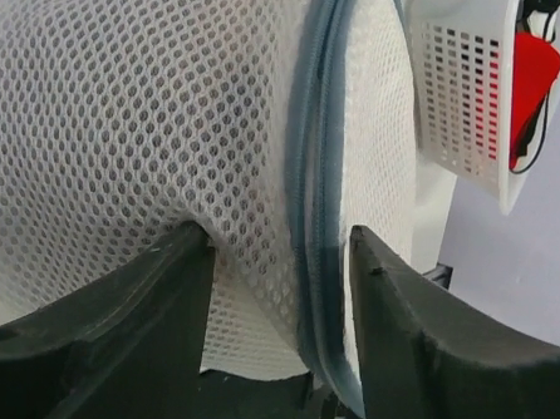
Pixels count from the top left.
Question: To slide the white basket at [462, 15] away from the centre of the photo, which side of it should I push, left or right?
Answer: left

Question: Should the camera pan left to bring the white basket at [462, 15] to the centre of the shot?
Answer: no

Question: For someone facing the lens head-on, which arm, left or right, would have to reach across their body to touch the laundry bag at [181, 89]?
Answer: left

